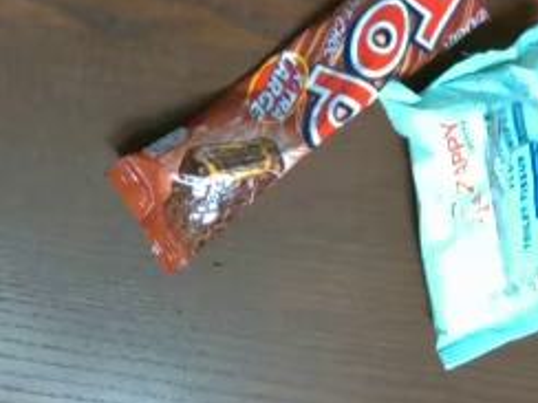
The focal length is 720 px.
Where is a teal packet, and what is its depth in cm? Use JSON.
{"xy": [490, 126], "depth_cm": 27.9}
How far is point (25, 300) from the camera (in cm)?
30.6
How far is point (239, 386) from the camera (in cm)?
32.1
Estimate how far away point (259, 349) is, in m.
0.320
